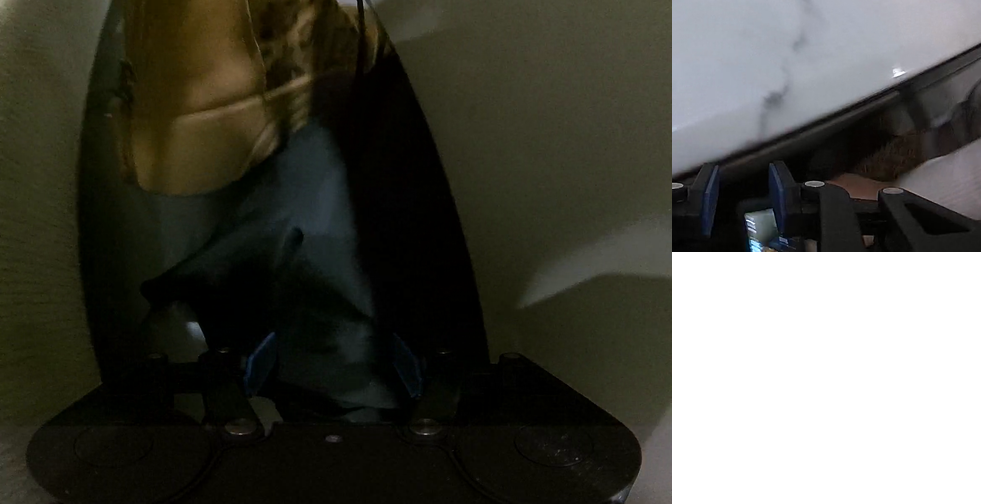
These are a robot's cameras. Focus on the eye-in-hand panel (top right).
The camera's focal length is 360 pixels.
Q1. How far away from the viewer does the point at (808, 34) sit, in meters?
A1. ~0.194 m

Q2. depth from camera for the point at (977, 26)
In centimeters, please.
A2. ~29.1 cm

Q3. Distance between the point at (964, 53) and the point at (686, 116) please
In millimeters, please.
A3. ~215 mm

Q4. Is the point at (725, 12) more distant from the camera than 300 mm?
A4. No

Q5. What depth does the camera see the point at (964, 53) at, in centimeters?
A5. ~26.8 cm

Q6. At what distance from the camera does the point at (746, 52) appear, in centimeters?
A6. ~17.2 cm

